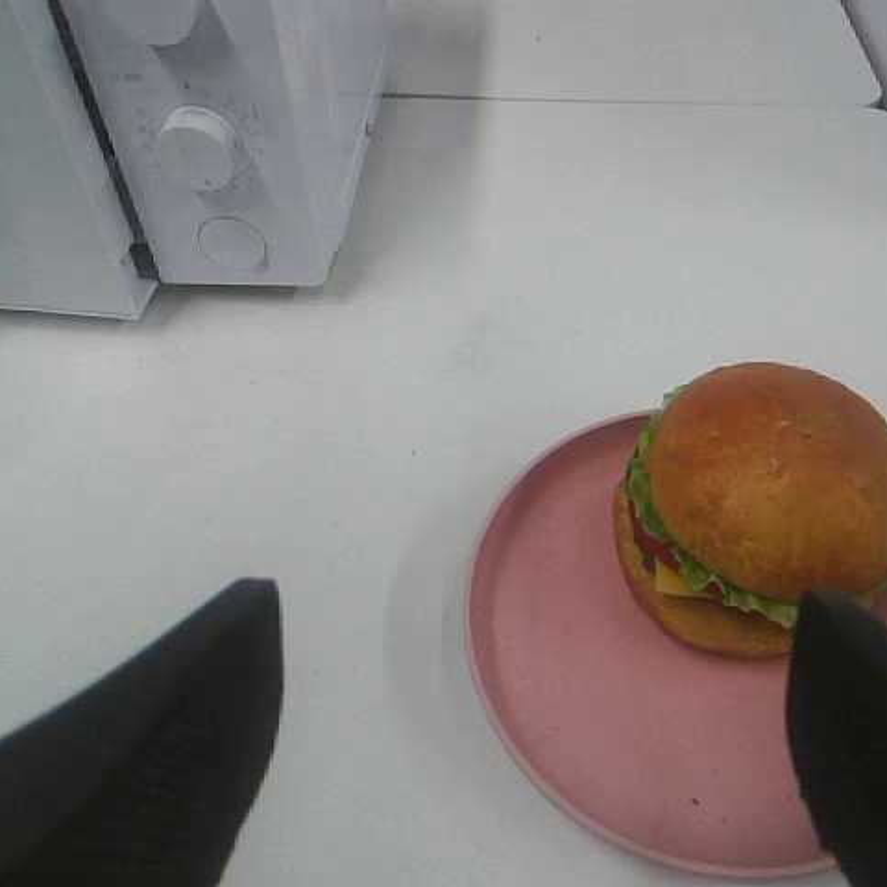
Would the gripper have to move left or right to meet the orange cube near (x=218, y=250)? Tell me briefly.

I don't see the orange cube anywhere in the frame.

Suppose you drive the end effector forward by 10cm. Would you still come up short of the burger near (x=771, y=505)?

Yep.

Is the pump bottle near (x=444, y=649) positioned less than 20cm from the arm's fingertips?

This photo doesn't show any pump bottle.

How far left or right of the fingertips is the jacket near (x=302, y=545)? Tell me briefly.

This photo doesn't show any jacket.

